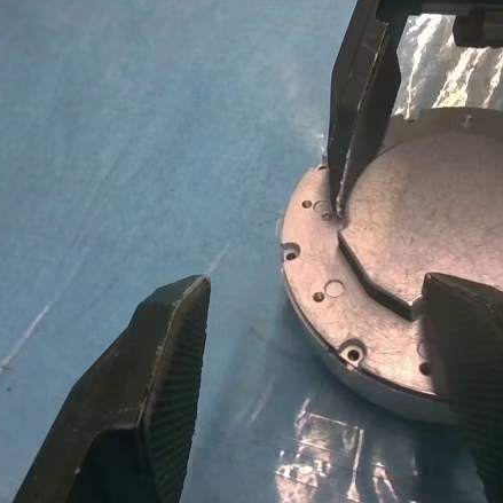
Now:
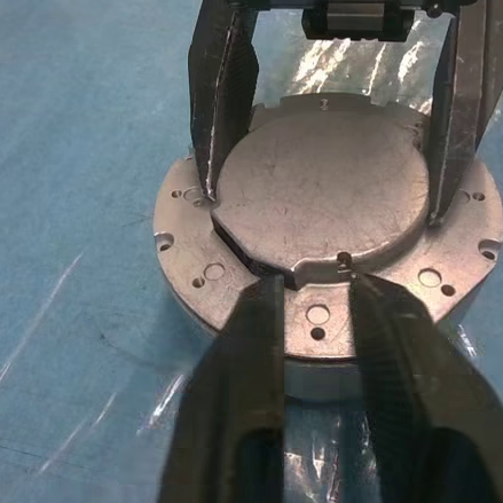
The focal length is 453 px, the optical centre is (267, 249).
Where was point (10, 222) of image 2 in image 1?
[156, 220]
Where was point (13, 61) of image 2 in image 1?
[138, 63]
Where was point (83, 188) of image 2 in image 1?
[218, 188]
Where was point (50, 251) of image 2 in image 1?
[195, 248]
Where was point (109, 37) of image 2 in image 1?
[225, 36]
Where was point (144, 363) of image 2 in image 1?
[292, 356]
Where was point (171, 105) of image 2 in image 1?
[293, 105]
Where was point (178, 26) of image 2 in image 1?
[291, 22]
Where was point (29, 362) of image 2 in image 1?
hidden
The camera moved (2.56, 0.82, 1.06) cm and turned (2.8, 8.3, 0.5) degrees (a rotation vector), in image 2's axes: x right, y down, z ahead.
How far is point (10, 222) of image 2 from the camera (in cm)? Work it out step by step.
Match in image 1: (156, 220)
Lens distortion: small
With the camera's turn undone = (156, 220) rotated by (-2.8, -8.3, -0.5) degrees = (83, 243)
Parallax in x = 83 − 10 = 73 px
Pixels from centre = 83 − 267 = -184 px
Depth = (focal length × move right − pixels from centre × move ahead) / parallax = (453 × 2.56 − (-184) × 1.06) / 73 = (1159.68 − (-195.04)) / 73 = 1354.72 / 73 = 18.6 cm
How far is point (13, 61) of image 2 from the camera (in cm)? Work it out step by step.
Match in image 1: (138, 63)
Lens distortion: too large to triangulate
Depth by eye ≈ 24.7 cm
